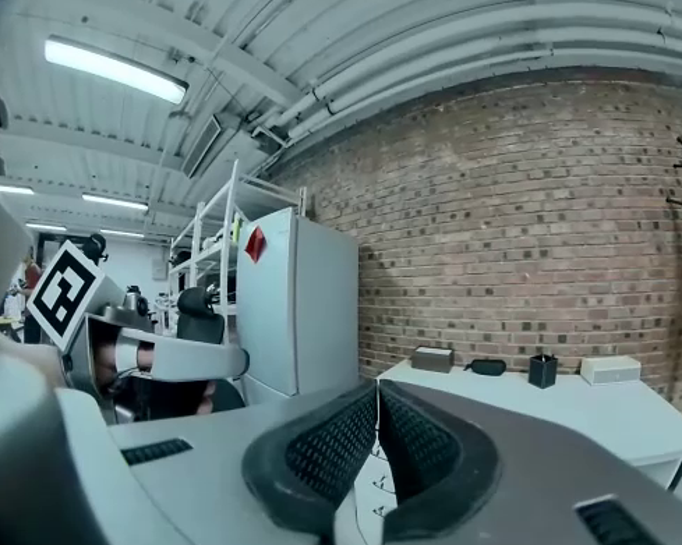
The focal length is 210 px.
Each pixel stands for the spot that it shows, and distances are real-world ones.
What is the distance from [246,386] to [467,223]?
152.4cm

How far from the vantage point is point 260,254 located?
103.0 cm

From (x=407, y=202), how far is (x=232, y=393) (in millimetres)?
1345

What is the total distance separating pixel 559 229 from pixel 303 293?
125.6 centimetres

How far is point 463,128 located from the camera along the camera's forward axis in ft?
3.204

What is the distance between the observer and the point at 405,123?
1233 mm

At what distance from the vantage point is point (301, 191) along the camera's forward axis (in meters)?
1.680

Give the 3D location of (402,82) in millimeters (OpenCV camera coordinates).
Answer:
(344, -1241, 1059)

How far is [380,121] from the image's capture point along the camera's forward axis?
137.1cm

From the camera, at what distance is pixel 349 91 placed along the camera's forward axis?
1230mm

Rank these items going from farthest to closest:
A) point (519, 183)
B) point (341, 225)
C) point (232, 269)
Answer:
point (232, 269) → point (341, 225) → point (519, 183)

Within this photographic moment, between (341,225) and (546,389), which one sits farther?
(341,225)

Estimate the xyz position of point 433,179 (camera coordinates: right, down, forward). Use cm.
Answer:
(52.1, -55.4, 109.2)

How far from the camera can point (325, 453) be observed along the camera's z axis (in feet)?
0.222

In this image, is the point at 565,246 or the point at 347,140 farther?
the point at 347,140

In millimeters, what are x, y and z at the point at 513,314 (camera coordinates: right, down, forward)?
(812, 202, 784)

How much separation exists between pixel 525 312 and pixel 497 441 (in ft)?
3.539

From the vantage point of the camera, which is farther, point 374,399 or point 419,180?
point 419,180

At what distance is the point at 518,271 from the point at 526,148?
675mm

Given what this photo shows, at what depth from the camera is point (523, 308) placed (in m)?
0.755

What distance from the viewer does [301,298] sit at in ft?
3.125

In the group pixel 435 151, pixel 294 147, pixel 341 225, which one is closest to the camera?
pixel 435 151

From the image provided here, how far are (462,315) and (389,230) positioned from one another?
0.657 meters
